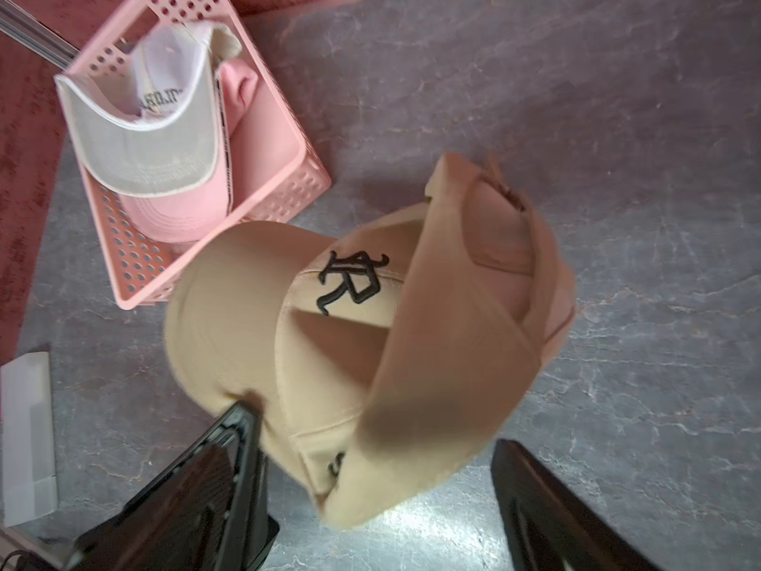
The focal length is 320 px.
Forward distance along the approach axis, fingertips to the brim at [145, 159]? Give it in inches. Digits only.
13.5
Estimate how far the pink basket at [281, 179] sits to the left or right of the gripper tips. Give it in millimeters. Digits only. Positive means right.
-69
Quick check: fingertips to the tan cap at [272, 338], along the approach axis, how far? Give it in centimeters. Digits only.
7.0
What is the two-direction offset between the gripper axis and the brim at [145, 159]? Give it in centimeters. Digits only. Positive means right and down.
(-26.0, -3.6)
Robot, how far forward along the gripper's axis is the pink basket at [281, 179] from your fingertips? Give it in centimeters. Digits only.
22.9
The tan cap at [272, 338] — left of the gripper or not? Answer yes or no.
Yes
